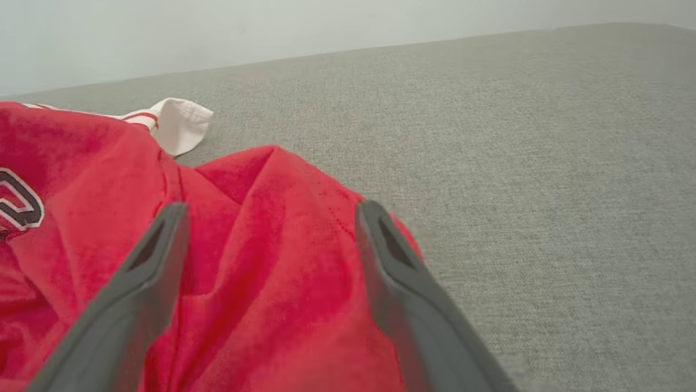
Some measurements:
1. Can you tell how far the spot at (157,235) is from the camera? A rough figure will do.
9cm
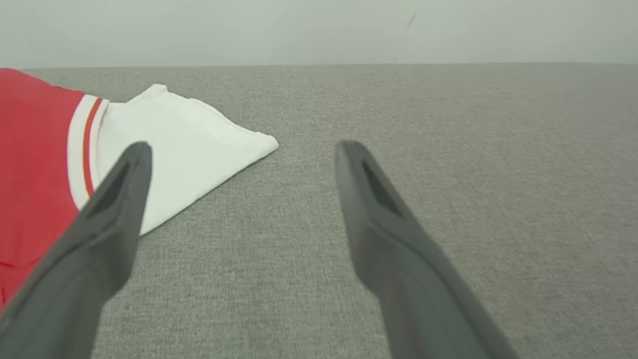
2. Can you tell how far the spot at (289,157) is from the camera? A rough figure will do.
30cm
